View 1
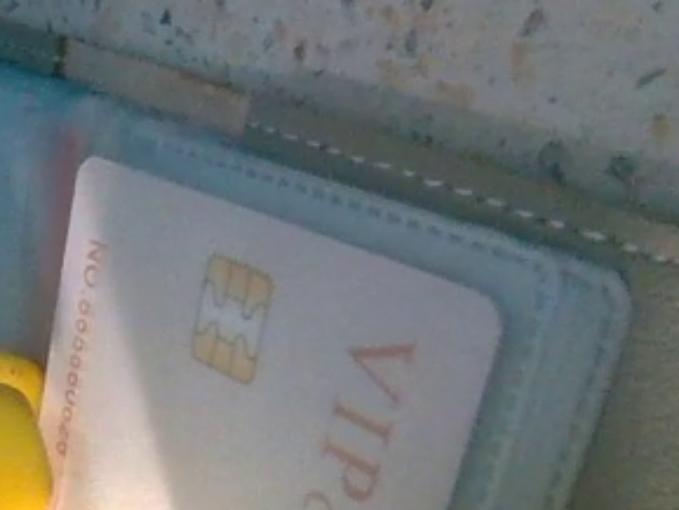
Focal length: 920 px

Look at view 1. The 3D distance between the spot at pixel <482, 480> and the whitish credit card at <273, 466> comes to 2.2cm.
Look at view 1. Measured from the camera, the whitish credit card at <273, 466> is 8.9cm away.
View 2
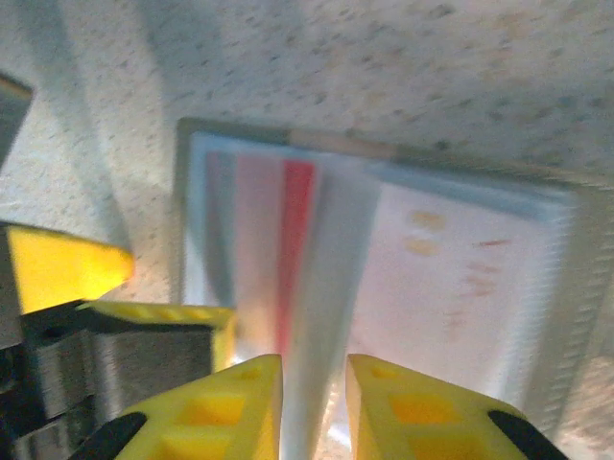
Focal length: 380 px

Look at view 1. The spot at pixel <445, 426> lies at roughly 7.9cm from the camera.
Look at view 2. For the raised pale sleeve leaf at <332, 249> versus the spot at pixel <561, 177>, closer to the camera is the spot at pixel <561, 177>.
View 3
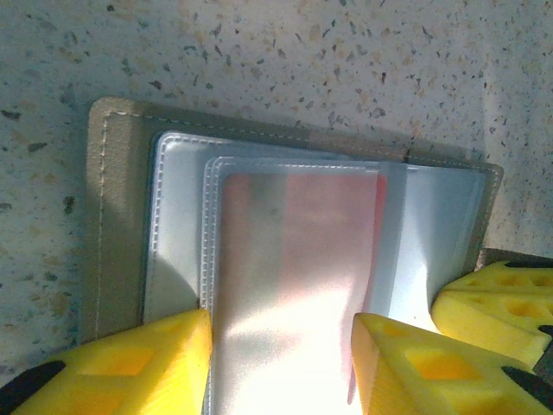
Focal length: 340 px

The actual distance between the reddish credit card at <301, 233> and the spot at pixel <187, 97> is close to 4.9cm.
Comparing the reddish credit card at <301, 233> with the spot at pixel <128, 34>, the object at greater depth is the reddish credit card at <301, 233>.
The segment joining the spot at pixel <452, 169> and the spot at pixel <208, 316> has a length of 11.1cm.
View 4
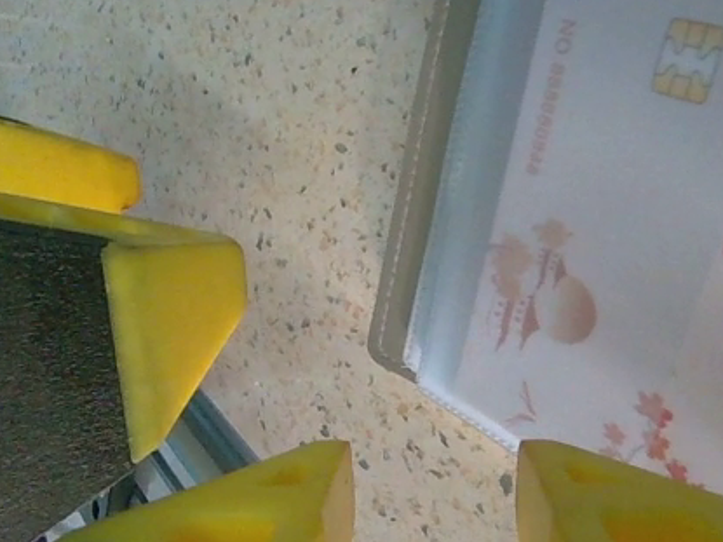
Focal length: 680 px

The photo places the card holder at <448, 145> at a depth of 14.5cm.
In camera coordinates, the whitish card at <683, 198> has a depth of 10.1cm.
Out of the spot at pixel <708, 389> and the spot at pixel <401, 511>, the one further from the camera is the spot at pixel <401, 511>.
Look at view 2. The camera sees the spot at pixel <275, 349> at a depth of 15.4cm.
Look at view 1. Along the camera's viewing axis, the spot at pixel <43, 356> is 11.9cm out.
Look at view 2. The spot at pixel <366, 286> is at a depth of 11.6cm.
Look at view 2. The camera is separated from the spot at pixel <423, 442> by 5.8cm.
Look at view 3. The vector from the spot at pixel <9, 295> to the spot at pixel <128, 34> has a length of 6.6cm.
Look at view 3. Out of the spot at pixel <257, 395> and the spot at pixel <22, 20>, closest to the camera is the spot at pixel <22, 20>.
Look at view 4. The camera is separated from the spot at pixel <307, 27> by 17.7cm.
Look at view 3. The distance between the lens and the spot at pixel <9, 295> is 7.7cm.
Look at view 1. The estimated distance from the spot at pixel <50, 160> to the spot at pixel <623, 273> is 7.7cm.
